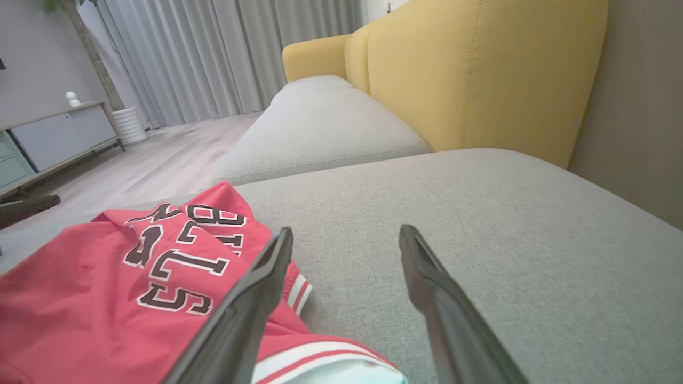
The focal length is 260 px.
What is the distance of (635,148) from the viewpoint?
1.566ft

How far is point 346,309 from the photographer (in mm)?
204

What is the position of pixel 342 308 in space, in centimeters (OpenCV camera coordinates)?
(0.0, 7.4, 20.5)

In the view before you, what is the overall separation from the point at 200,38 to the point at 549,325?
158.13 inches

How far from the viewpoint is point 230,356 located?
0.204ft

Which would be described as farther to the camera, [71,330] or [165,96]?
[165,96]

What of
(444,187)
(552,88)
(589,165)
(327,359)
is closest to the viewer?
(327,359)

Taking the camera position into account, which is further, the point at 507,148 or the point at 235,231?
the point at 507,148

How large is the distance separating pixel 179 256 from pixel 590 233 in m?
0.36

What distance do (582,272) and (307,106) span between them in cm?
102.6

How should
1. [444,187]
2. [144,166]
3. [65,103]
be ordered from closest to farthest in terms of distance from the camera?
[444,187]
[144,166]
[65,103]

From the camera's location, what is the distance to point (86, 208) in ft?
4.82

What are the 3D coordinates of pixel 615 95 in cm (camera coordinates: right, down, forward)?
(54.4, -23.5, 49.5)

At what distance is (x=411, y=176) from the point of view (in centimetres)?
38.4

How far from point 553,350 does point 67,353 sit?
13.10 inches

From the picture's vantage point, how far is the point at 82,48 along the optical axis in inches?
97.48

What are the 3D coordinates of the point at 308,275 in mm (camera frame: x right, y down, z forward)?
(-30, 56, 234)

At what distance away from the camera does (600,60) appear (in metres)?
0.51

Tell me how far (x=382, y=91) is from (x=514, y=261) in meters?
1.13

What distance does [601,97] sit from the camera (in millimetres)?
525

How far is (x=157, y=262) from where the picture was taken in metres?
0.20

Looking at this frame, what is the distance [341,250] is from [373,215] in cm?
6.7

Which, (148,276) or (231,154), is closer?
(148,276)
